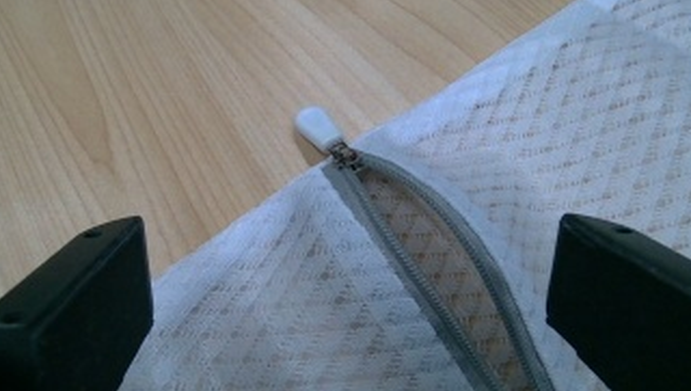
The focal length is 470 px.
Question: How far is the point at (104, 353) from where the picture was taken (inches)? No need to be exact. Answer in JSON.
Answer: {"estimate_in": 3}

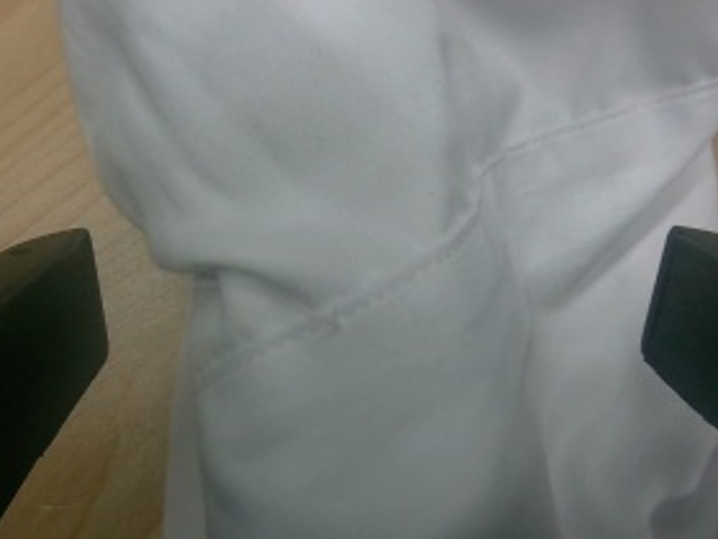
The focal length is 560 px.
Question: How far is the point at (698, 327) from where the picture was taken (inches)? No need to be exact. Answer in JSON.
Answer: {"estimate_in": 3}

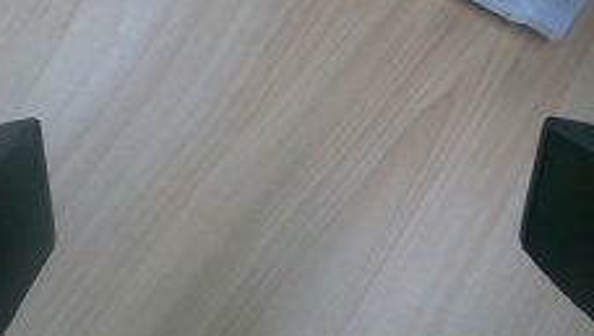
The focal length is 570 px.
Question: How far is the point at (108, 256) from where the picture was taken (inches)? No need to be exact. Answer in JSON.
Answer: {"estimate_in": 7}

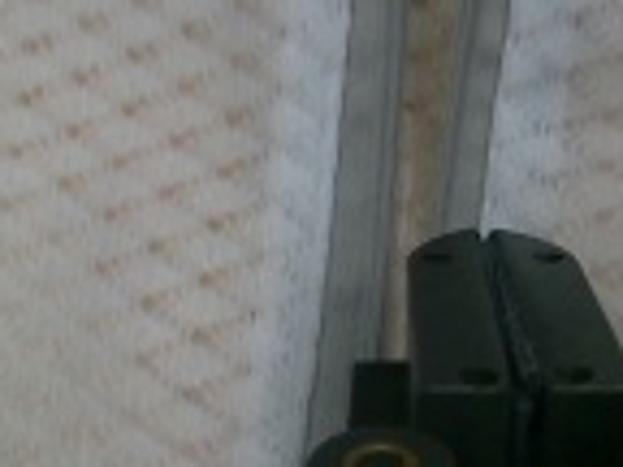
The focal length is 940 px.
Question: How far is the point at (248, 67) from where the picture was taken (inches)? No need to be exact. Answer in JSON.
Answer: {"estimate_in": 4}

